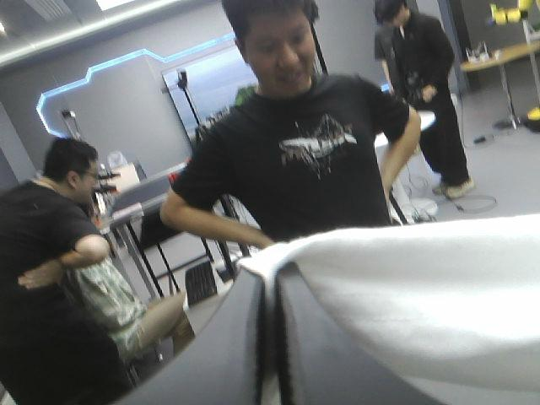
- Depth to point (534, 32), please. Give it in meters. Leave out the unit.
= 3.98
- Depth to point (152, 57), please. Give it in meters. Leave out the unit.
= 5.45
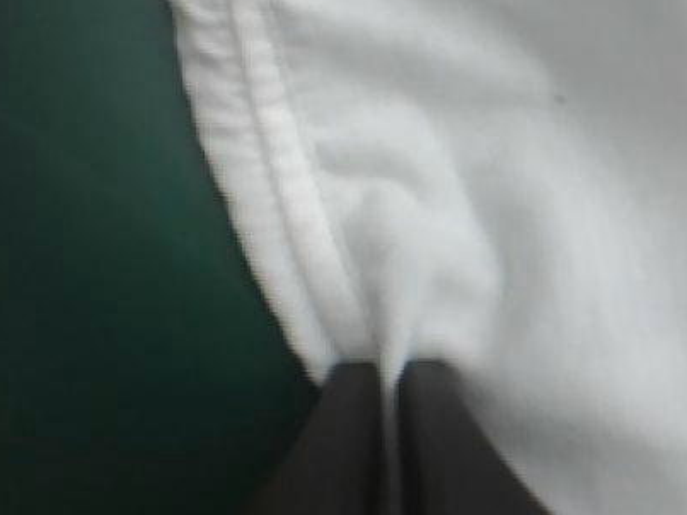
- Depth to point (125, 481), please. Give it in meters. Leave out the unit.
= 0.12
- Depth to the T-shirt at (561, 142), please. Give it in meters. Leave out the unit.
= 0.12
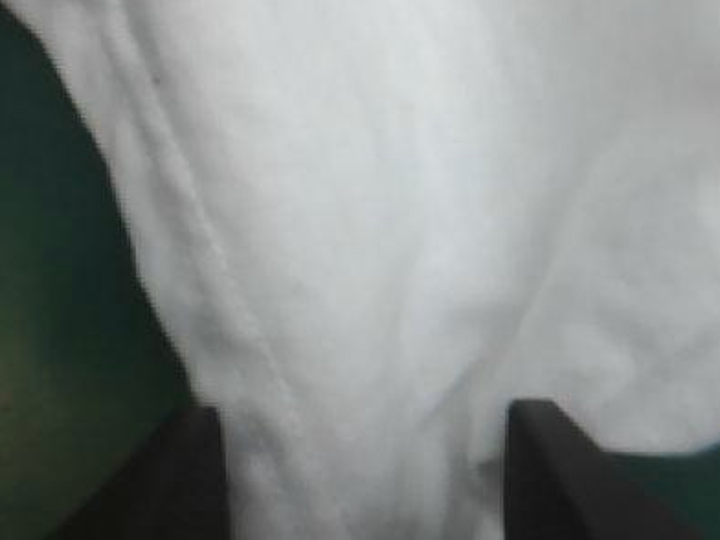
- Depth to point (526, 322), please. Give it in meters. Leave out the unit.
= 0.14
- Depth to point (546, 225), please. Give it in meters. Leave out the unit.
= 0.14
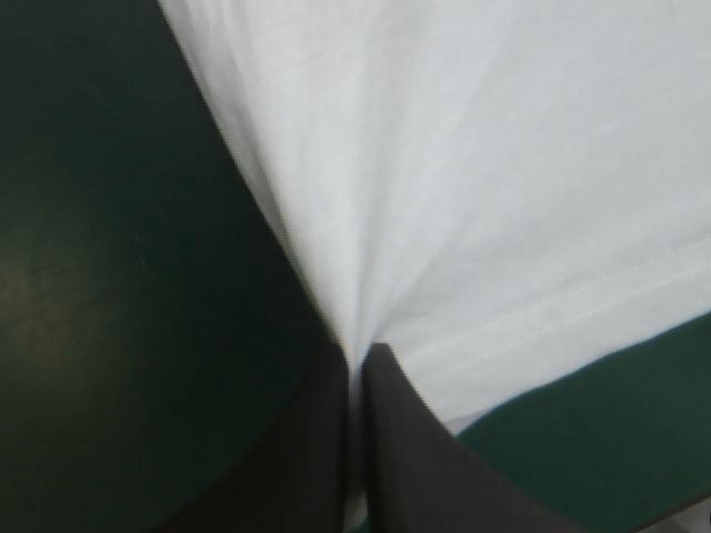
- Depth to point (524, 36), please. Give it in meters. Leave out the unit.
= 0.17
- Depth to point (88, 431), please. Give it in meters. Leave out the unit.
= 0.17
